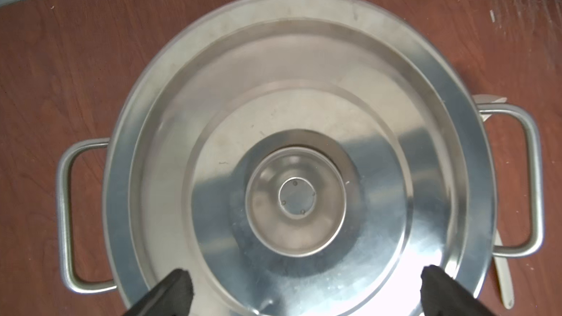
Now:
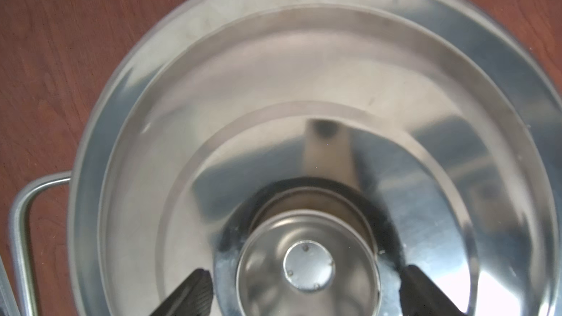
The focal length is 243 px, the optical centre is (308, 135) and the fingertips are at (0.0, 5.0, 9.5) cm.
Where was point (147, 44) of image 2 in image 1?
[180, 41]
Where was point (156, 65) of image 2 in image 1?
[187, 55]
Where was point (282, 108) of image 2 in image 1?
[281, 84]
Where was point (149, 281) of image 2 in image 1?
[174, 211]
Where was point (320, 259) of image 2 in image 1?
[306, 191]
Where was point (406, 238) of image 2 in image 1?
[365, 172]
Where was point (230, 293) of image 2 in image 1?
[240, 216]
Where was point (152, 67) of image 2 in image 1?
[183, 56]
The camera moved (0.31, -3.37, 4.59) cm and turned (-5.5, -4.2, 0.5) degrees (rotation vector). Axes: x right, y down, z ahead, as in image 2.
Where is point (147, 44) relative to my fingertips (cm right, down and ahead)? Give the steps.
In image 1: (180, 41)
Lens distortion: small
With the camera's turn undone = (180, 41) rotated by (5.5, 4.2, -0.5) degrees = (196, 18)
Disparity in x = 196 − 147 = 49 px
Pixels from centre = 196 − 308 = -112 px
Depth = (focal length × move right − pixels from centre × move ahead) ÷ disparity = (243 × 0.31 − (-112) × 4.59) ÷ 49 = (75.33 − (-514.08)) ÷ 49 = 589.41 ÷ 49 = 12.0 cm
Right of the camera ≈ -7.9 cm
Down from the camera ≈ -4.2 cm
From the fingertips = (right, down, depth) − fingertips = (-7.9, -4.2, 12.0) − (0.0, 5.0, 9.5) = (-7.9, -9.2, 2.5) cm
Would the fingertips close on that exact spot? no
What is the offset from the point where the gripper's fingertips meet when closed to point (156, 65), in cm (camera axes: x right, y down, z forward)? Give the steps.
In image 1: (187, 55)
Lens distortion: small
With the camera's turn undone = (187, 55) rotated by (5.5, 4.2, -0.5) degrees = (204, 32)
Disparity in x = 204 − 156 = 48 px
Pixels from centre = 204 − 308 = -104 px
Depth = (focal length × move right − pixels from centre × move ahead) ÷ disparity = (243 × 0.31 − (-104) × 4.59) ÷ 48 = (75.33 − (-477.36)) ÷ 48 = 552.69 ÷ 48 = 11.5 cm
Right of the camera ≈ -7.2 cm
Down from the camera ≈ -3.1 cm
From the fingertips = (right, down, depth) − fingertips = (-7.2, -3.1, 11.5) − (0.0, 5.0, 9.5) = (-7.2, -8.1, 2.0) cm
Would the fingertips close on that exact spot? no
